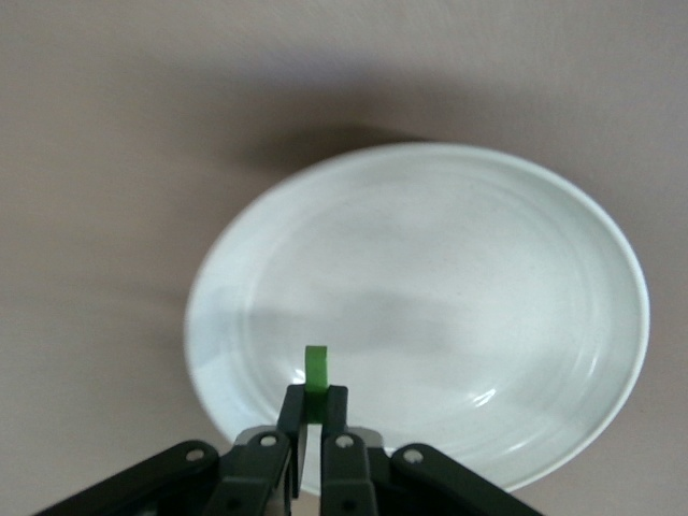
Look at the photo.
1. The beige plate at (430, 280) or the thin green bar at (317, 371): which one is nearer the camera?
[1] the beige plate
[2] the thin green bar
[2]
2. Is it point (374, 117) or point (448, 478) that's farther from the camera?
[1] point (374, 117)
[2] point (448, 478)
[1]
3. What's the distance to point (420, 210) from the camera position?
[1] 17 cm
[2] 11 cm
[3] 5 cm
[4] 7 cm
[1]
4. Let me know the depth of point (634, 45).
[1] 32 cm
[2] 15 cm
[2]
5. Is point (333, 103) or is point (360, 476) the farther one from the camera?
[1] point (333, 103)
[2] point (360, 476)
[1]
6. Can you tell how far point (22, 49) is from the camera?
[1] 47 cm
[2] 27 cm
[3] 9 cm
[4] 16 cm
[4]
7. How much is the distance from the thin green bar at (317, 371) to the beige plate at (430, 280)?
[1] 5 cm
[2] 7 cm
[2]
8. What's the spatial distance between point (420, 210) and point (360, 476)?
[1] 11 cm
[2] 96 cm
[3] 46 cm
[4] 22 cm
[1]
